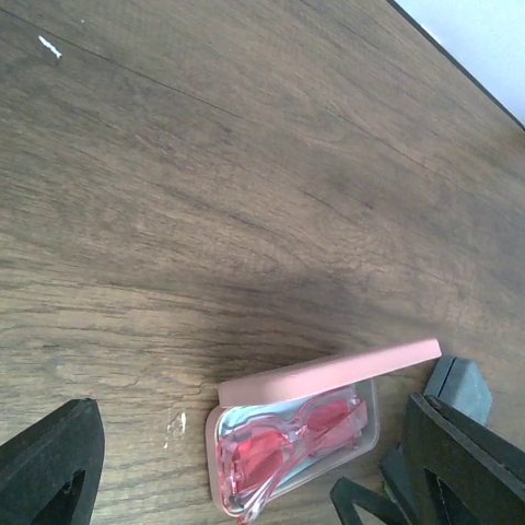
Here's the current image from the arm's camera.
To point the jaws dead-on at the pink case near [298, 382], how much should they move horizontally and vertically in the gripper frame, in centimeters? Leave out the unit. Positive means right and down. (+2.4, +7.7)
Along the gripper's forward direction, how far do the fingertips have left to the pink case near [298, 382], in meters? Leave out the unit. 0.106
